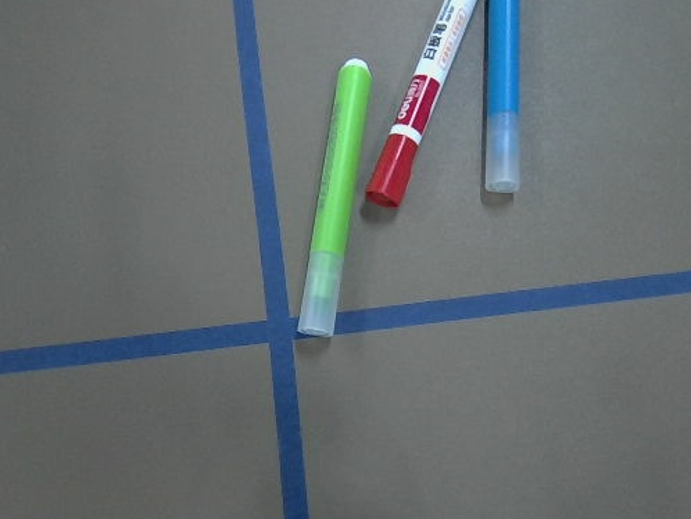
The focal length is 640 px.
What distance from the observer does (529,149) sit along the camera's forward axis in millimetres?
308

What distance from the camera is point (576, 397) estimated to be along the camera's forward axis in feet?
0.892

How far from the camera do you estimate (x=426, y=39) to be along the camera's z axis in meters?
0.327

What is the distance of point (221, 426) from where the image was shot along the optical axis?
270mm

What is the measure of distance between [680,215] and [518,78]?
10.0cm

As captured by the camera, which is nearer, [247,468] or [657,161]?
[247,468]

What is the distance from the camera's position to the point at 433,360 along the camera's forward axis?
0.278 metres

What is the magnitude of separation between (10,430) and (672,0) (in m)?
0.376

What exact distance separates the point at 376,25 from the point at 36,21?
0.170 m

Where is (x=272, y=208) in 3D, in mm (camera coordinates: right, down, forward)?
(-34, -23, 300)

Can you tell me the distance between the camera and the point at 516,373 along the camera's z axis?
27.5 cm

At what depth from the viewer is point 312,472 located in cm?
26.4

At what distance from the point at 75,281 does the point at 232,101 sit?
111 mm

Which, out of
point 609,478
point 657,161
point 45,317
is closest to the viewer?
point 609,478

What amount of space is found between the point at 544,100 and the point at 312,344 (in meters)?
0.164

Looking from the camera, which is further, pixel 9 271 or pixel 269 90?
pixel 269 90

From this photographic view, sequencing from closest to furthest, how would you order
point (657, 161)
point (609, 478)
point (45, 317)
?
1. point (609, 478)
2. point (45, 317)
3. point (657, 161)

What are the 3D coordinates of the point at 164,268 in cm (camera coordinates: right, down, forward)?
(-8.1, 0.4, 29.1)

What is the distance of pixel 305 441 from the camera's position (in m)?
0.268

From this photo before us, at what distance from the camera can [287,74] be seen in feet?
1.053

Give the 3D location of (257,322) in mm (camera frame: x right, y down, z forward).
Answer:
(-39, 28, 284)

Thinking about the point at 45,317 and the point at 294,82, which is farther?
the point at 294,82

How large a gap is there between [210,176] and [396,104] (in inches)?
3.78
